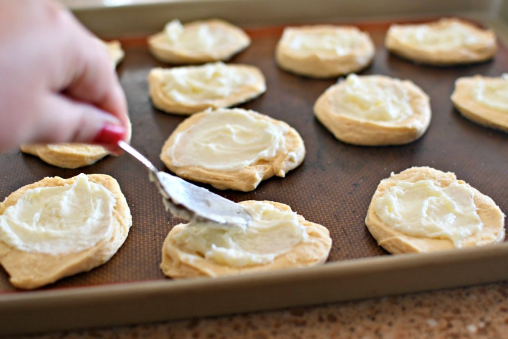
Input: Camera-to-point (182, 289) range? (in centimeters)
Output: Roughly 31.5 centimetres from the viewpoint.
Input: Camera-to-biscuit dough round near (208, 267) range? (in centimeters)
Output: Roughly 34.4 centimetres from the viewpoint.
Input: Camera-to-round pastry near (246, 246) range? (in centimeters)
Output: Roughly 35.5 centimetres from the viewpoint.
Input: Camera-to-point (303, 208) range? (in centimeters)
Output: Roughly 39.4 centimetres from the viewpoint.
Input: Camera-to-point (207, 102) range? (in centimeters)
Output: Roughly 47.2 centimetres from the viewpoint.
